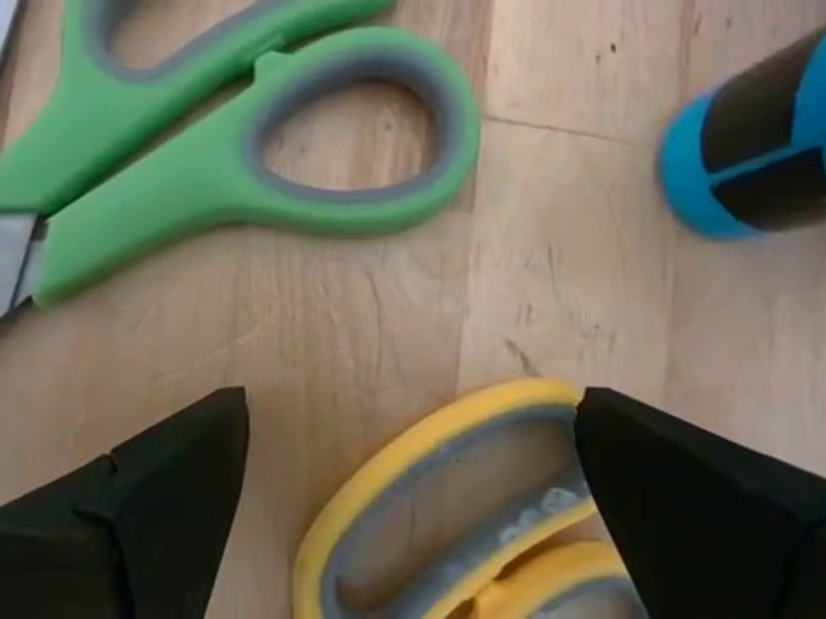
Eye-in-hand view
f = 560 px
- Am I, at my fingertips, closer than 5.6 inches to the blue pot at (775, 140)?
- yes
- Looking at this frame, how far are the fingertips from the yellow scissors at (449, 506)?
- roughly 2.4 centimetres
